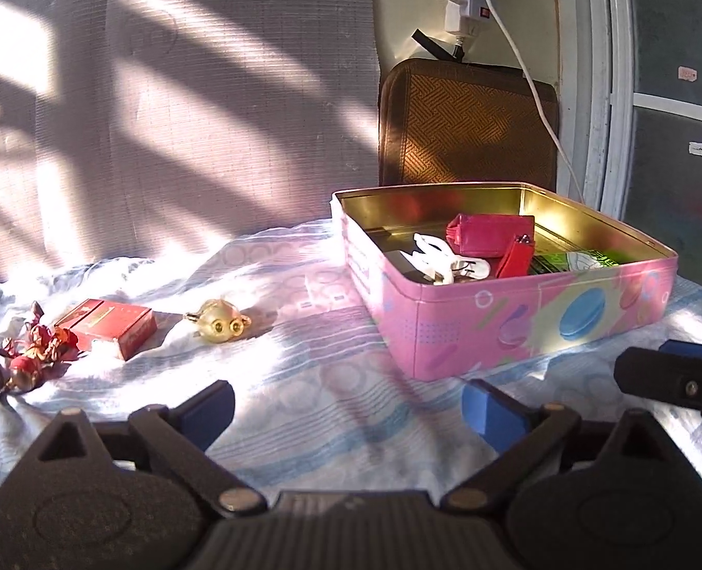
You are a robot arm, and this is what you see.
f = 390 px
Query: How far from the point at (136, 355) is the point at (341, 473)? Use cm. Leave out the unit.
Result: 20.0
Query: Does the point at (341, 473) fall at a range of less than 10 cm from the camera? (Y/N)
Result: N
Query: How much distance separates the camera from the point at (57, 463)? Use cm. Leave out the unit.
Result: 5.7
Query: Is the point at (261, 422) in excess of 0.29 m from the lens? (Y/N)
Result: N
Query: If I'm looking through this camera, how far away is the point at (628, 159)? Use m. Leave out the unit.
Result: 0.496
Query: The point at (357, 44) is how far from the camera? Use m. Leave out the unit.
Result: 0.442
